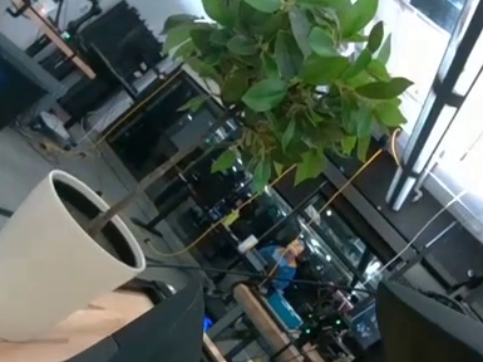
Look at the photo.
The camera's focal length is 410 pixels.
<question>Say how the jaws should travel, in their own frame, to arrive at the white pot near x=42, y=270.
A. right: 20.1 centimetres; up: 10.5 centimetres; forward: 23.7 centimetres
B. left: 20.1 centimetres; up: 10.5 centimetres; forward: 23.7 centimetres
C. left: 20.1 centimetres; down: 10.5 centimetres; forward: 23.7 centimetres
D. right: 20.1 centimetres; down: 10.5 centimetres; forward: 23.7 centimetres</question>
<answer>C</answer>
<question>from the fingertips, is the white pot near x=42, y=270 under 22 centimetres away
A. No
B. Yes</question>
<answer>A</answer>
